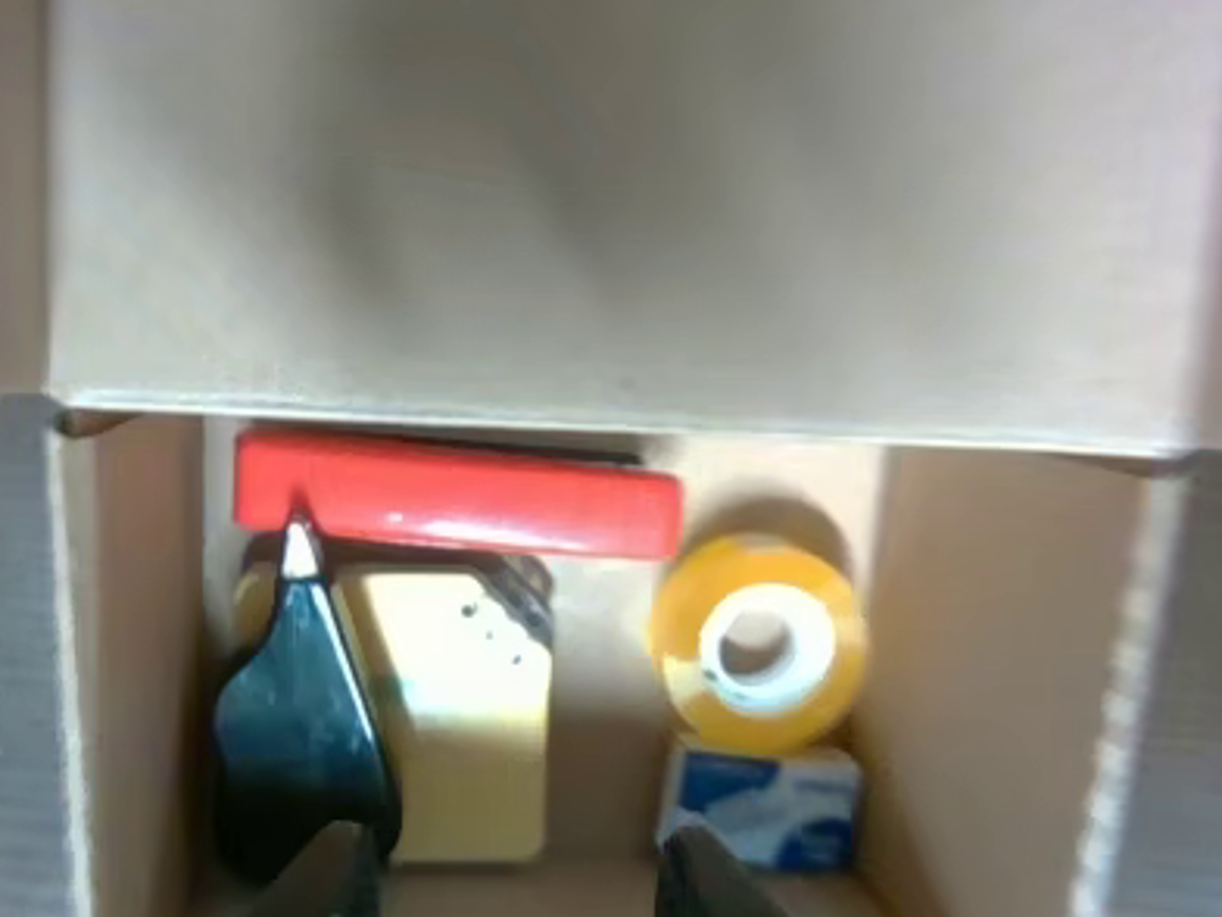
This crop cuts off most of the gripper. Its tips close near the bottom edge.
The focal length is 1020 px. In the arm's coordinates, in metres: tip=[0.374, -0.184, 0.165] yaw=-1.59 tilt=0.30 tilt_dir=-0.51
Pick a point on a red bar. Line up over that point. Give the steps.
Red bar: at (400, 491)
Going straight down, the gripper lands at: (413, 543)
Error right in the picture ≈ -0.002 m
Error up in the picture ≈ 0.013 m
Picture right, in the arm's axes = (cos(yaw), sin(yaw)) = (cos(-1.59), sin(-1.59)) = (-0.019, -1.000)
Picture up, in the arm's axes = (-sin(yaw), cos(yaw)) = (1.000, -0.019)
Move = error right × picture right + error up × picture up = -0.002 × (-0.019, -1.000) + 0.013 × (1.000, -0.019) = (0.013, 0.002) m
Target = tip + move = (0.374, -0.184) + (0.013, 0.002) = (0.387, -0.182) m
Distance to move = √(0.013² + 0.002²) = 0.013 m
Lined up already (within 0.02 m)? 0.013 < 0.02, so yes
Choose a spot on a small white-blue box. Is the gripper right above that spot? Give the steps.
Small white-blue box: at (774, 803)
Going straight down, the gripper lands at: (413, 543)
Error right in the picture ≈ 0.102 m
Error up in the picture ≈ -0.079 m
Picture right, in the arm's axes = (cos(yaw), sin(yaw)) = (cos(-1.59), sin(-1.59)) = (-0.019, -1.000)
Picture up, in the arm's axes = (-sin(yaw), cos(yaw)) = (1.000, -0.019)
Move = error right × picture right + error up × picture up = 0.102 × (-0.019, -1.000) + (-0.079) × (1.000, -0.019) = (-0.081, -0.100) m
Target = tip + move = (0.374, -0.184) + (-0.081, -0.100) = (0.293, -0.284) m
Distance to move = √((-0.081)² + (-0.100)²) = 0.129 m
Lined up (within 0.02 m)? 0.129 ≥ 0.02, so no
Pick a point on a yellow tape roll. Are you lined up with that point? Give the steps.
Yellow tape roll: at (762, 709)
Going straight down, the gripper lands at: (413, 543)
Error right in the picture ≈ 0.096 m
Error up in the picture ≈ -0.051 m
Picture right, in the arm's axes = (cos(yaw), sin(yaw)) = (cos(-1.59), sin(-1.59)) = (-0.019, -1.000)
Picture up, in the arm's axes = (-sin(yaw), cos(yaw)) = (1.000, -0.019)
Move = error right × picture right + error up × picture up = 0.096 × (-0.019, -1.000) + (-0.051) × (1.000, -0.019) = (-0.053, -0.095) m
Target = tip + move = (0.374, -0.184) + (-0.053, -0.095) = (0.321, -0.279) m
Distance to move = √((-0.053)² + (-0.095)²) = 0.109 m
Lined up (within 0.02 m)? 0.109 ≥ 0.02, so no
